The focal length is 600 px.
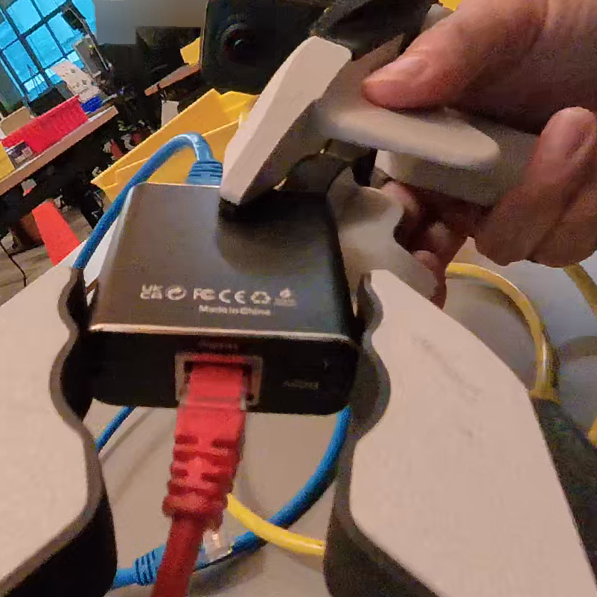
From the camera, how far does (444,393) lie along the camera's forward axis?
93 mm

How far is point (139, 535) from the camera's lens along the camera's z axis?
0.855 feet

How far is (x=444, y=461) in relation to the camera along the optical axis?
0.265 feet

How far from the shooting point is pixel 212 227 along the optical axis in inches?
5.15

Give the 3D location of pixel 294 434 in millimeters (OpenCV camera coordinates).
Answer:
(-4, 63, 276)

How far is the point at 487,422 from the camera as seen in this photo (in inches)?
3.48

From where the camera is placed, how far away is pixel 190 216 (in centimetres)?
13.4

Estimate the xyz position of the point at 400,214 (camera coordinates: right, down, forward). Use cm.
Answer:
(3.3, -2.8, 21.3)

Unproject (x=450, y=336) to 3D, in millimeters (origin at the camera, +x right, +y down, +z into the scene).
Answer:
(25, 7, 106)

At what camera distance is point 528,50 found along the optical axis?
0.196m

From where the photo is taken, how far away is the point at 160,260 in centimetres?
11.9

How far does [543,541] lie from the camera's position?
0.072m
